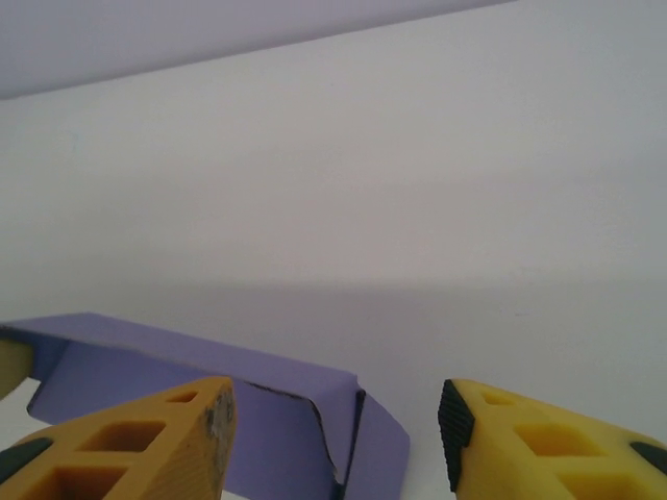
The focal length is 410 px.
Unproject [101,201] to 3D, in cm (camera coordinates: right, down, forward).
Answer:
(-25.0, -5.1, 43.0)

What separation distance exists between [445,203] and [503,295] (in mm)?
88

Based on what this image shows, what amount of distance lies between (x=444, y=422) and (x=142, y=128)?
0.52m

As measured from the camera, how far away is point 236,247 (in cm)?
34.4

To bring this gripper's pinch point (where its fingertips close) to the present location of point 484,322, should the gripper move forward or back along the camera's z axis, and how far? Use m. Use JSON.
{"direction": "forward", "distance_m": 0.162}

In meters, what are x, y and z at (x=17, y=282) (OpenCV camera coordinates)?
(-0.307, 0.032, 0.389)

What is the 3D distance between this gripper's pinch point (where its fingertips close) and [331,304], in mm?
197

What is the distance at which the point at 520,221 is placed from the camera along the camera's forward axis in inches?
11.46

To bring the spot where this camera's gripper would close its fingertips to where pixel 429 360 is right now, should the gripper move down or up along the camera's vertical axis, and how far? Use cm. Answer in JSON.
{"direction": "down", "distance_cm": 3.3}

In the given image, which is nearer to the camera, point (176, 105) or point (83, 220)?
point (83, 220)

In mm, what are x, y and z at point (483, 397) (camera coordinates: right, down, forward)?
(29, 30, 81)

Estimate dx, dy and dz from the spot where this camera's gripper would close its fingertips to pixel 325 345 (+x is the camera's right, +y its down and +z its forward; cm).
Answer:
(-0.8, 2.9, 18.0)

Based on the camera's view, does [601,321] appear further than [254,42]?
No

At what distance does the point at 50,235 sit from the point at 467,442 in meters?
0.47

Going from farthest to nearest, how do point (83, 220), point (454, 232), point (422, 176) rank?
point (83, 220) > point (422, 176) > point (454, 232)

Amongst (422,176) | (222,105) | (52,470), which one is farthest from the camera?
(222,105)

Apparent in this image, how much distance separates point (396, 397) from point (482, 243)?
124 millimetres

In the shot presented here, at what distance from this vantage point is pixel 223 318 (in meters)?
0.31

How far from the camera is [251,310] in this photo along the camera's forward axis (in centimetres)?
30.4

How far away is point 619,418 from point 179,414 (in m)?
0.23

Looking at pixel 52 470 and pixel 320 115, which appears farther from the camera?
pixel 320 115

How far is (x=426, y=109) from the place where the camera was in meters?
0.39

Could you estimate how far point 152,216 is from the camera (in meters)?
0.40

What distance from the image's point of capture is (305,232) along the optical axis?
0.34 metres

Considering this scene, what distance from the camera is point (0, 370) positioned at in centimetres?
17.2

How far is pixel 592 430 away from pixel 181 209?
1.249 ft

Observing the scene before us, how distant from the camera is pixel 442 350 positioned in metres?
0.25
